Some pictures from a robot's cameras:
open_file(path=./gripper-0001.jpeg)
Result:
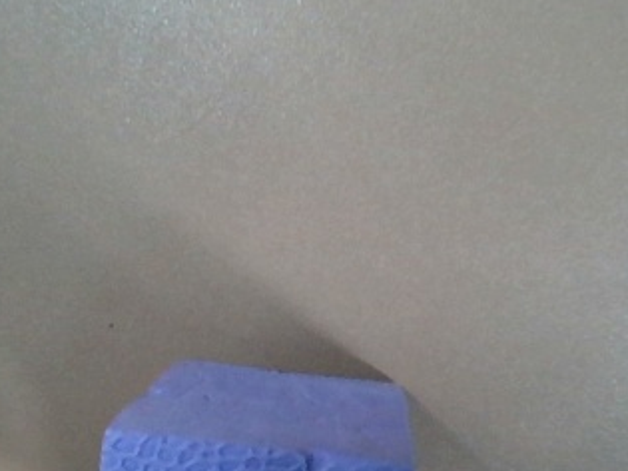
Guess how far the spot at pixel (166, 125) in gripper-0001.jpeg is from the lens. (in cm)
19.8 centimeters
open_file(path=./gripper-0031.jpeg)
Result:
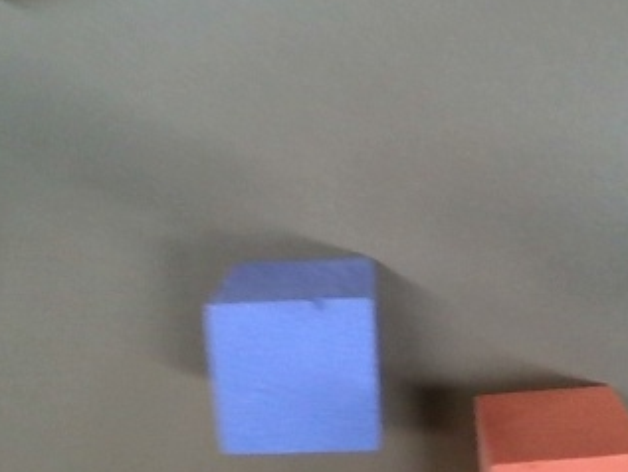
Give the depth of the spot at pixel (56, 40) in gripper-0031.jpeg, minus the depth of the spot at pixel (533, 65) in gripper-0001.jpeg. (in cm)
13.3 centimeters
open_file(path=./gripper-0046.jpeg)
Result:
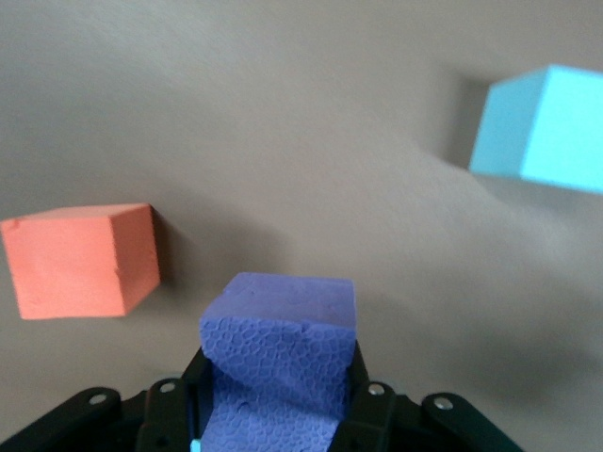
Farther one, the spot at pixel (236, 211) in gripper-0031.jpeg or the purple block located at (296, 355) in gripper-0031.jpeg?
the spot at pixel (236, 211) in gripper-0031.jpeg
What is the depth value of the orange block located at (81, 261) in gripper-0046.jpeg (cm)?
20.6 centimeters
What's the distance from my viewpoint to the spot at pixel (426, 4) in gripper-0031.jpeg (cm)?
30.3 centimeters
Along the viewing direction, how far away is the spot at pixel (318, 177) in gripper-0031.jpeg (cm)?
32.3 centimeters
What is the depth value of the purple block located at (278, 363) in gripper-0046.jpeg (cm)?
13.0 centimeters
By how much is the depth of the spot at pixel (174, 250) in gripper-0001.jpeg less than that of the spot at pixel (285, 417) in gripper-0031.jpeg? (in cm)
8.4 centimeters
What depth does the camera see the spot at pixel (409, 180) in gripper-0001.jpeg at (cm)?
19.4 centimeters
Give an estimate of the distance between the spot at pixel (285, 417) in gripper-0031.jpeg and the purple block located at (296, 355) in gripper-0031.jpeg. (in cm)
2.5 centimeters
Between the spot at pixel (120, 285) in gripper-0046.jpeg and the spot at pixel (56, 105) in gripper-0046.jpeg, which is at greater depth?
the spot at pixel (56, 105) in gripper-0046.jpeg
